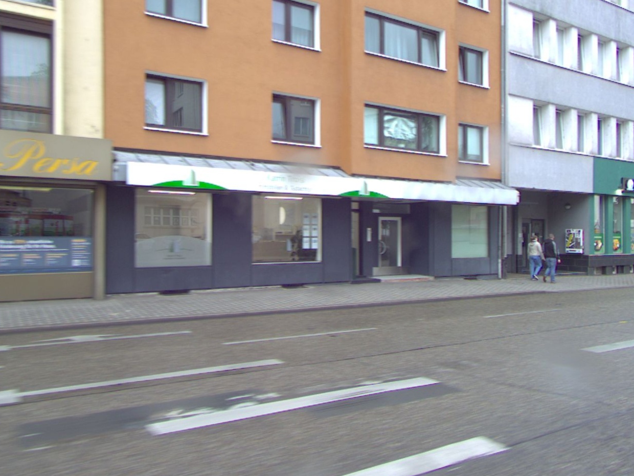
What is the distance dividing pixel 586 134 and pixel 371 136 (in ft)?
41.5

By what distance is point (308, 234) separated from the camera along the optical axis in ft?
59.6

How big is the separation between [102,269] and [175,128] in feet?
12.6

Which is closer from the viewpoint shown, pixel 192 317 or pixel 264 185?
pixel 192 317

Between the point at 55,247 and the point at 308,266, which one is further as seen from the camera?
the point at 308,266

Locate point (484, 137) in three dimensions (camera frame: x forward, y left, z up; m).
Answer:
(19.57, -6.25, 3.63)

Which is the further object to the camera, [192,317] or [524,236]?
[524,236]

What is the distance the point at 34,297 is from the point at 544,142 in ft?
64.8

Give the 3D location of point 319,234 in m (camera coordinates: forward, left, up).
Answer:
(15.49, -0.04, 0.09)

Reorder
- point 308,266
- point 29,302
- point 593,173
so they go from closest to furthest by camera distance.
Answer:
point 29,302, point 308,266, point 593,173

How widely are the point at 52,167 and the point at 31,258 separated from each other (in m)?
2.13

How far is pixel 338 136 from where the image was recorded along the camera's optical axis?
1551cm

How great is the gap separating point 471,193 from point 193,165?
10.2 m

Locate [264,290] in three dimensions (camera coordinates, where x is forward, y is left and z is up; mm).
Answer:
(13198, 1399, -1323)

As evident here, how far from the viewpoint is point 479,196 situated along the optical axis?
17949 mm

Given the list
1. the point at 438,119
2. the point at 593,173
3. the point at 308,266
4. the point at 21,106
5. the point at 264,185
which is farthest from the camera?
the point at 593,173

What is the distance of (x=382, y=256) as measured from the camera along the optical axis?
19.9 meters

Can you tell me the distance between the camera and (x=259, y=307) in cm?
1144

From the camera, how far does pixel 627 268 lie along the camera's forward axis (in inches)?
1020

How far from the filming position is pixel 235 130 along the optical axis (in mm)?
13538

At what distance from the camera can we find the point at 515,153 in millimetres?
20436

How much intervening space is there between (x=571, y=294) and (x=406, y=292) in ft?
15.6

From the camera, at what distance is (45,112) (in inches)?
438
